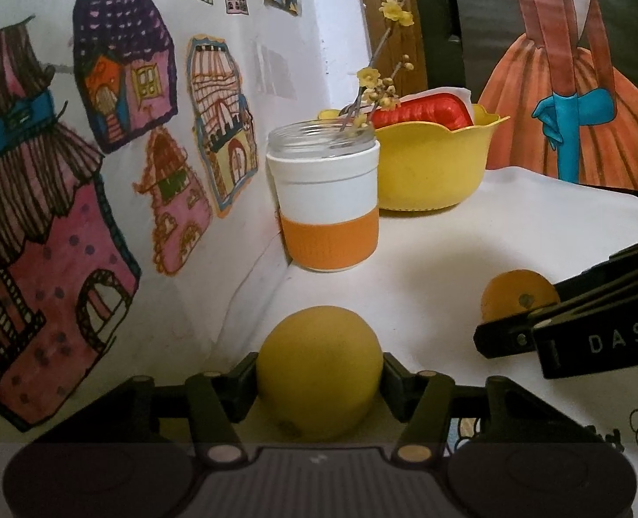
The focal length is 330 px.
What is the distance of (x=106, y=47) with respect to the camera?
7.5cm

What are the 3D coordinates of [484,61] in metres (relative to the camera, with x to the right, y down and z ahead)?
(0.339, -0.416, 0.516)

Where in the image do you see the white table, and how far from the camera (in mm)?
[512, 222], 288 mm

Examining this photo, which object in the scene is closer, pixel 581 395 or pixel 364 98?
pixel 581 395

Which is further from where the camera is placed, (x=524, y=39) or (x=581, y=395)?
(x=524, y=39)

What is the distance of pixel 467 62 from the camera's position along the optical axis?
0.527 meters

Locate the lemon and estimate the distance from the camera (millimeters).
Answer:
(318, 378), 111 millimeters

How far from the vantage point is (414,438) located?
0.061 meters

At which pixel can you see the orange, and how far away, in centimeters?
(514, 294), 14.6 centimeters

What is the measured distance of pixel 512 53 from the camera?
1.600ft

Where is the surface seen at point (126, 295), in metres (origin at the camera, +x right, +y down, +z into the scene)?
(-0.067, 0.012, 0.099)

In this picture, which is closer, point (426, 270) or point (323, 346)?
point (323, 346)

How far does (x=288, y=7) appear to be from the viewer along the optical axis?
10.63 inches

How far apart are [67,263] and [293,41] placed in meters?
0.322

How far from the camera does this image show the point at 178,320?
12.3 cm

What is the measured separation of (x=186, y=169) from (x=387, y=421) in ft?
0.485

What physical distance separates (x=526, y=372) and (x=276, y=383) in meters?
0.136

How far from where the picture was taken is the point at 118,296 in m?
0.095

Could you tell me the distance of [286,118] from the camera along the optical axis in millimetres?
274

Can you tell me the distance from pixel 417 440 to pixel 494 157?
72.9cm
